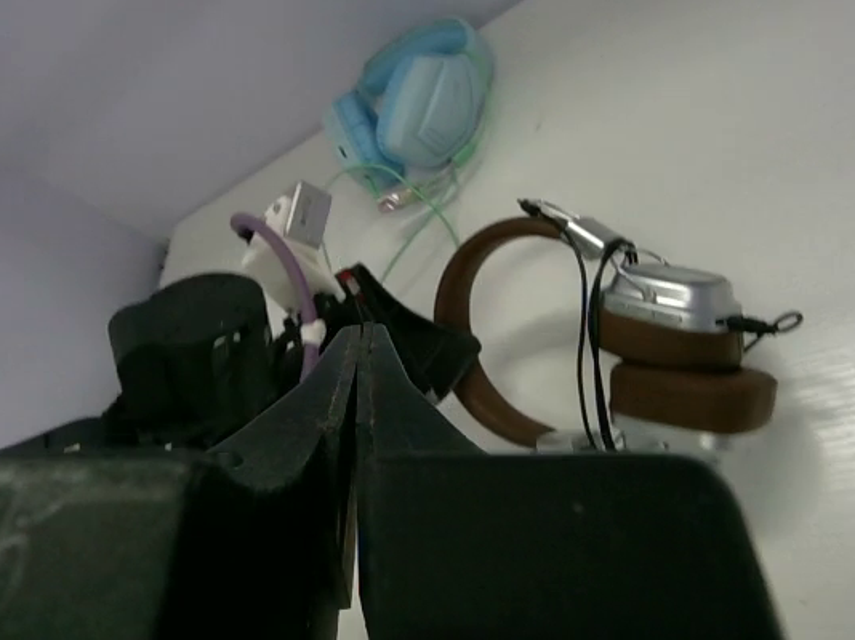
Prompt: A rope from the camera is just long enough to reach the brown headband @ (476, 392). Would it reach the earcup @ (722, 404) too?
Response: yes

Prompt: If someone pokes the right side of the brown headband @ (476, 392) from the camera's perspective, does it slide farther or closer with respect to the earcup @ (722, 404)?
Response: farther

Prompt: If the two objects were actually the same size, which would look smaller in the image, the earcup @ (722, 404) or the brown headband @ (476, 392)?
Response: the brown headband

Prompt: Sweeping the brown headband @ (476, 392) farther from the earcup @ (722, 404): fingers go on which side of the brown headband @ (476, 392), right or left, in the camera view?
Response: right

